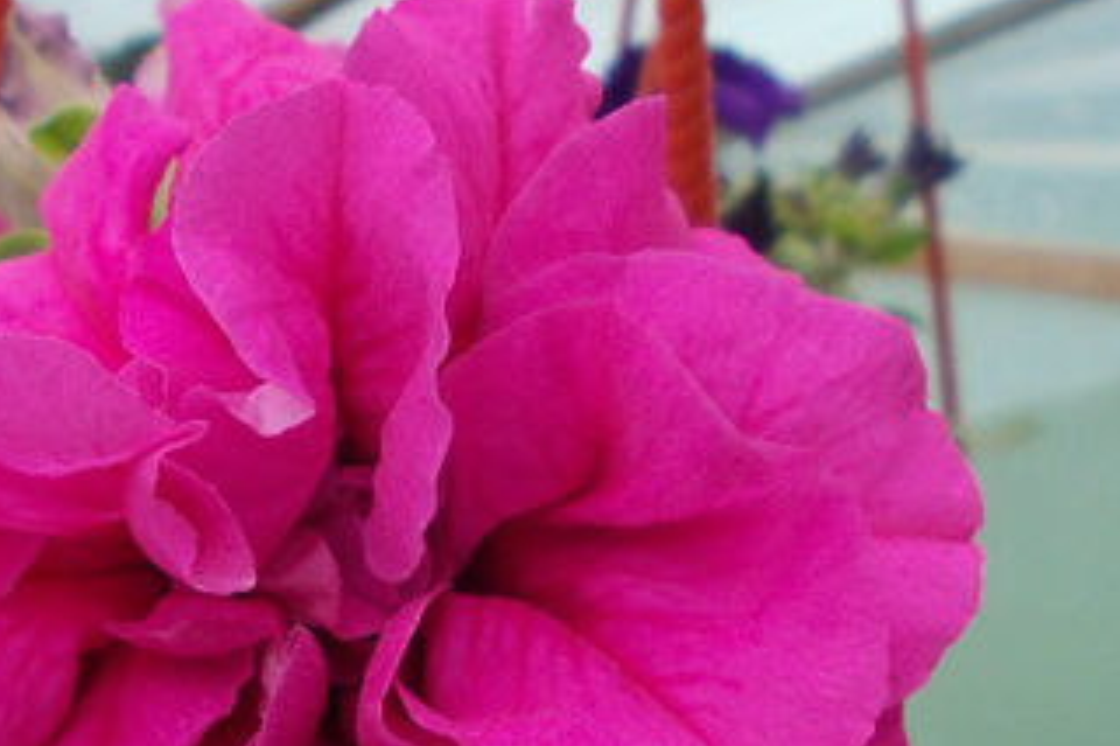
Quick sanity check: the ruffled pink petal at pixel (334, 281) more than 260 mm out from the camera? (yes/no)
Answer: No
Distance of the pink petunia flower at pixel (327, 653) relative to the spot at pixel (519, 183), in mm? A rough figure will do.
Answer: 38
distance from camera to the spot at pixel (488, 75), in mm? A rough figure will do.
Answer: 151
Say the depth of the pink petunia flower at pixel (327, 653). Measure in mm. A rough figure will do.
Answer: 144
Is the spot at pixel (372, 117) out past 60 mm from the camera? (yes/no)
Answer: Yes
